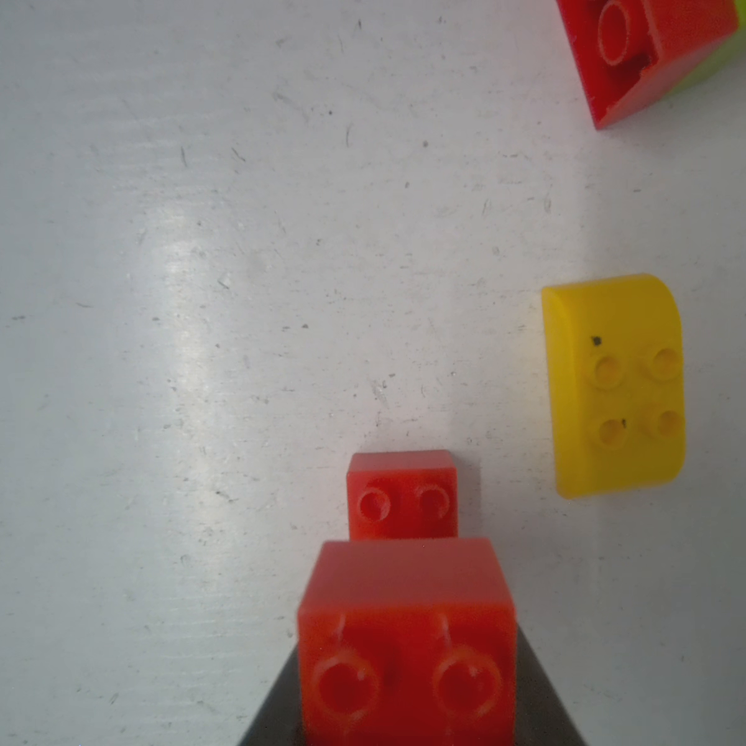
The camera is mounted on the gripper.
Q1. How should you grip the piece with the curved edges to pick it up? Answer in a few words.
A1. By its two long sides

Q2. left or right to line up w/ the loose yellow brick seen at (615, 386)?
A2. right

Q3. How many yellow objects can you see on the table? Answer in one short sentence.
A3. There is one yellow object.

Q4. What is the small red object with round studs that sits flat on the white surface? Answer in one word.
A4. Brick

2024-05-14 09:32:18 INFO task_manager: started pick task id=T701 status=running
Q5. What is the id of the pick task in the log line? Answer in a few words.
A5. T701

